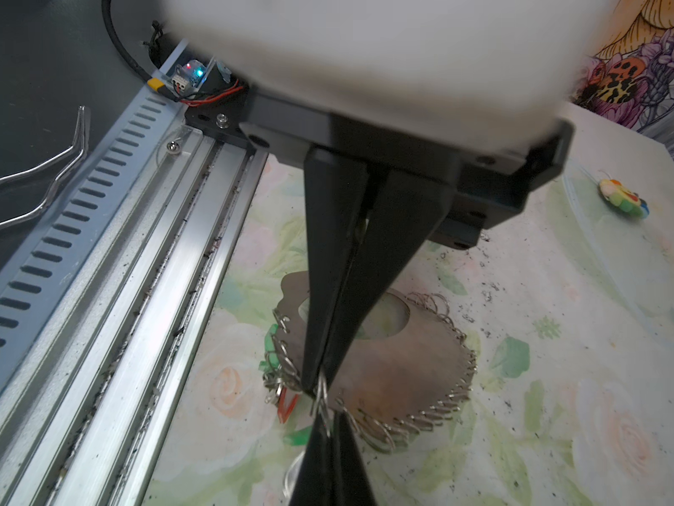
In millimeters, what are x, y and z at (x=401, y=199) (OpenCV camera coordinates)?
(19, -14, 85)

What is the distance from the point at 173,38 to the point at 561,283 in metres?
0.503

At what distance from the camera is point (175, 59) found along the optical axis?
308 mm

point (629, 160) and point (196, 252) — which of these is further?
point (629, 160)

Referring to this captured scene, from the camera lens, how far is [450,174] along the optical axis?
83 mm

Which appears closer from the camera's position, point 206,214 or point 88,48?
point 206,214

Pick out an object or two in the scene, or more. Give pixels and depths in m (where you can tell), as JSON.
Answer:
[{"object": "aluminium rail", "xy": [132, 307], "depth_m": 0.192}, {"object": "keyring", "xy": [412, 368]}, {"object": "round multicoloured toy", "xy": [622, 199], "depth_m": 0.407}]

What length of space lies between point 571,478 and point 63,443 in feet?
1.170

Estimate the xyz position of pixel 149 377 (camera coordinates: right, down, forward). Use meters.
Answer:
(-0.121, 0.075, 0.176)

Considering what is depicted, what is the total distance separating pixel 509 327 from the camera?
271 mm

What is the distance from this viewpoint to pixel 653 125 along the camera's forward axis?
2.027ft

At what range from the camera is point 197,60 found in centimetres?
31.1

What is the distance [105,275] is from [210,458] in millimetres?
137

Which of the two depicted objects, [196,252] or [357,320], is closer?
[357,320]

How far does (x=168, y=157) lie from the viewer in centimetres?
25.1

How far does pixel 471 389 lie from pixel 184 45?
43.6 centimetres

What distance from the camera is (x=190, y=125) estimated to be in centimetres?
27.2

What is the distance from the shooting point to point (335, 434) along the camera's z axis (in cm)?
7.5
